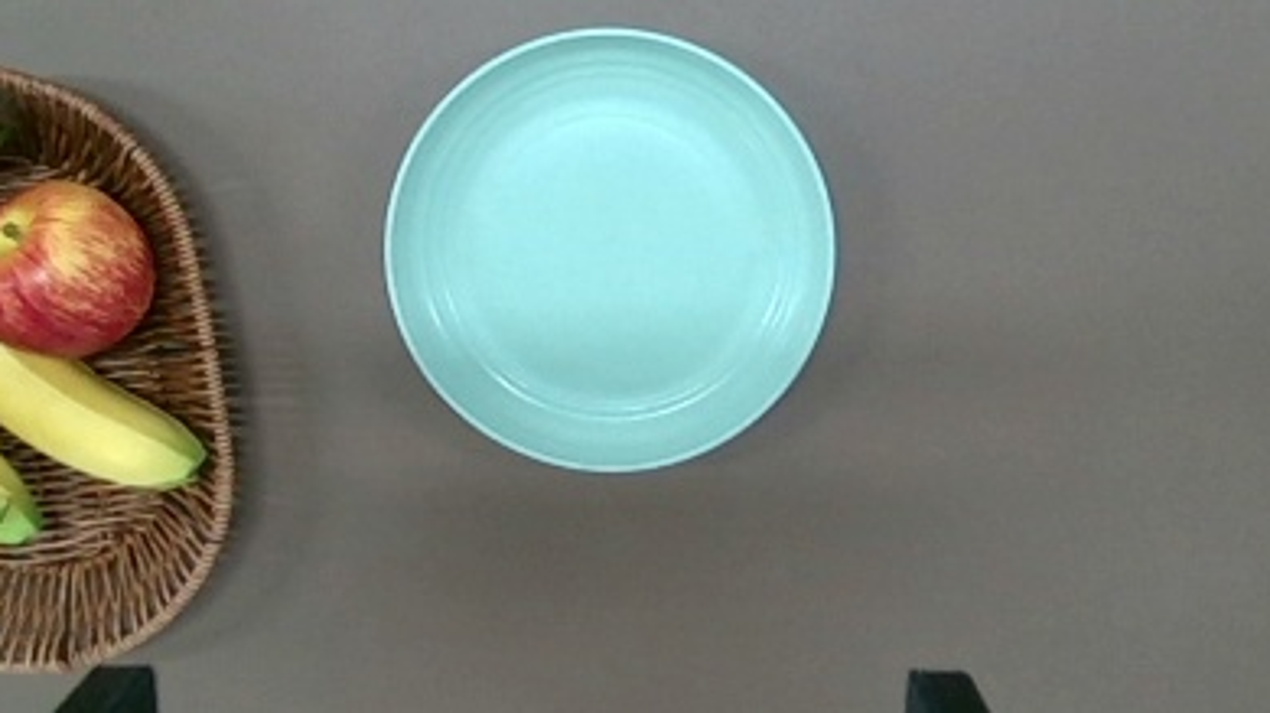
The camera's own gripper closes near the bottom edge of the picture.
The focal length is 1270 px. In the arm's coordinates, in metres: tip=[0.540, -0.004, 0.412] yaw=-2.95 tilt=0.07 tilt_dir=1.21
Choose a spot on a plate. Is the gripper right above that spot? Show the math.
Plate: at (610, 206)
Going straight down, the gripper lands at: (628, 219)
Offset right in the image ≈ -0.008 m
Offset up in the image ≈ 0.006 m
Image right, in the arm's axes = (cos(yaw), sin(yaw)) = (cos(-2.95), sin(-2.95)) = (-0.982, -0.190)
Image up, in the arm's axes = (-sin(yaw), cos(yaw)) = (0.190, -0.982)
Move = offset right · image right + offset up · image up = -0.008 · (-0.982, -0.190) + 0.006 · (0.190, -0.982) = (0.009, -0.004) m
Goal = tip + move = (0.540, -0.004) + (0.009, -0.004) = (0.549, -0.008) m
Length of the move = √(0.009² + (-0.004)²) = 0.010 m
Lined up (within 0.02 m)? 0.010 < 0.02, so yes
